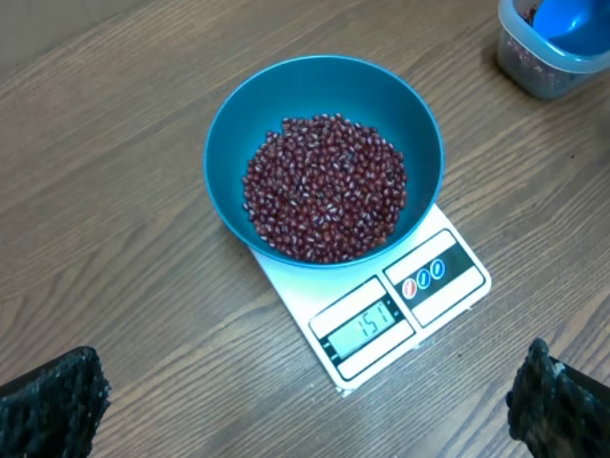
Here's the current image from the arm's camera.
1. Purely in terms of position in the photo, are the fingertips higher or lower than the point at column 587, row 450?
higher
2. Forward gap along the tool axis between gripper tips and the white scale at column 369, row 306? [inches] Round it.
8 inches
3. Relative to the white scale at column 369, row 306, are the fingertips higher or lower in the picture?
lower
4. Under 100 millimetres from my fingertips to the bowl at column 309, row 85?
nope
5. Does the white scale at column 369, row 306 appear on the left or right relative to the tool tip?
right
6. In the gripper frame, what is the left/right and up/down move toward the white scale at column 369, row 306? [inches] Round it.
2 inches to the right, then 6 inches down
